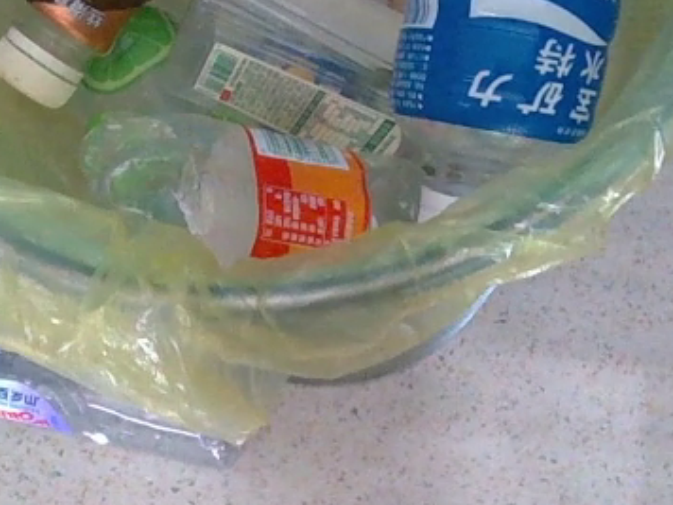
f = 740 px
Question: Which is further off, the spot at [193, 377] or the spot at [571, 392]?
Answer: the spot at [571, 392]

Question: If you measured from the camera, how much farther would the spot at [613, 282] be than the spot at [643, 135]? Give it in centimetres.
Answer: 27.5 cm

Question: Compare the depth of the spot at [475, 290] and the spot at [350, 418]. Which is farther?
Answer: the spot at [350, 418]

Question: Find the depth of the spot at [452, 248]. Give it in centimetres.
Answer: 16.5 cm

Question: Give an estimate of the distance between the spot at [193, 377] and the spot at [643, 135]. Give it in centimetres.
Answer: 11.7 cm

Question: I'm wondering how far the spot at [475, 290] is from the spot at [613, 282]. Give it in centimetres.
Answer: 31.0 cm

